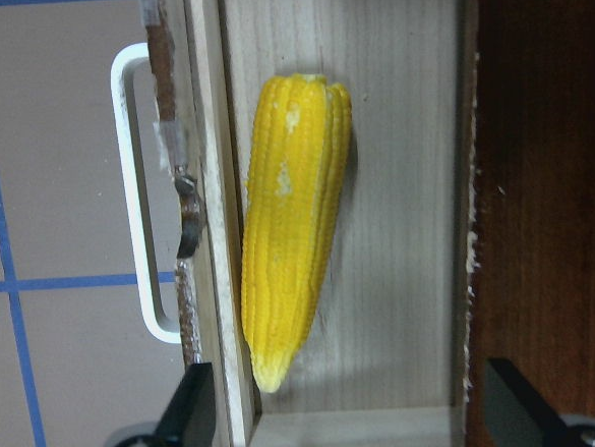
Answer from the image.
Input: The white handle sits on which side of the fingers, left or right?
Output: left
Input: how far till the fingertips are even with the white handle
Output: about 0.101 meters
